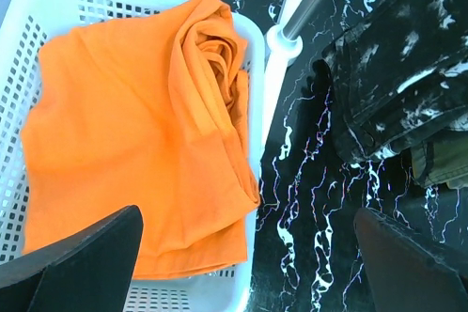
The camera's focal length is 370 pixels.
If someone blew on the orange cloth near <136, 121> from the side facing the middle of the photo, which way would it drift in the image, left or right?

Left

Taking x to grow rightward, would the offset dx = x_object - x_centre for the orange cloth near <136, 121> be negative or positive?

Negative

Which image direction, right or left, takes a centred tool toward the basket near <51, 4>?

Left

